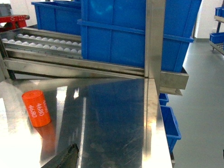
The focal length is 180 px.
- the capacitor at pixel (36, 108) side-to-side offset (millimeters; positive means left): +245
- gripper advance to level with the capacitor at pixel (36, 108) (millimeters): 297
